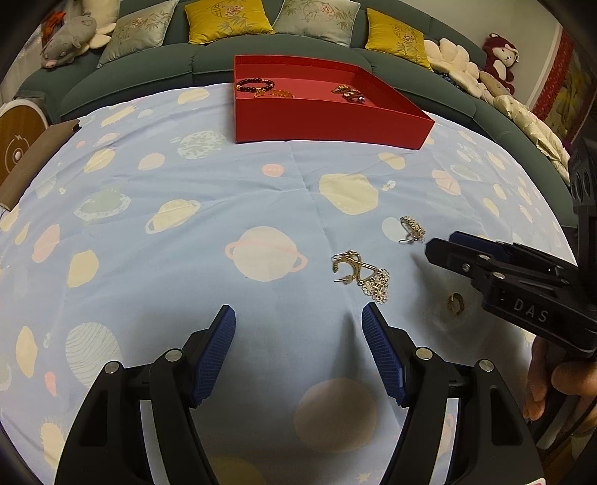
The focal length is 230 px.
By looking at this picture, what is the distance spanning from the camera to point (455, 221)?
7.76 inches

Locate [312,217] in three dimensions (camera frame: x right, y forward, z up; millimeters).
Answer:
(9, 169, 24)

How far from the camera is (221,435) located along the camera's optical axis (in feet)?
0.29

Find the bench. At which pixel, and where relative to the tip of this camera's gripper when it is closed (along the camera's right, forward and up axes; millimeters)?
[187,239], offset (-77, 14, 43)

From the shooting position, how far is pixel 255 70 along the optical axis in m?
0.31

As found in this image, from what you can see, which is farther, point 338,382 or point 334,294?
point 334,294

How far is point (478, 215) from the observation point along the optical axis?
0.700 feet

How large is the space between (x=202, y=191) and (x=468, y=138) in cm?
52.6

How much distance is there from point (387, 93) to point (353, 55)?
697 mm

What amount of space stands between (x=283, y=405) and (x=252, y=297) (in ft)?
0.21

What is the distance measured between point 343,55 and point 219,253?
3.205 ft

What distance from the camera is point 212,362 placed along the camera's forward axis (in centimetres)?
8.3

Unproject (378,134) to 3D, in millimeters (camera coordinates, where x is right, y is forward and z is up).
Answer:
(91, 232, 134)

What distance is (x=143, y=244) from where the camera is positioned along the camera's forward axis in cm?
13.6

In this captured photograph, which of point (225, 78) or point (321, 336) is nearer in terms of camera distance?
point (321, 336)

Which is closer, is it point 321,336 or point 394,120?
point 321,336

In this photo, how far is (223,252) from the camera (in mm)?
144

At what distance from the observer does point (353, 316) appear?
134 mm
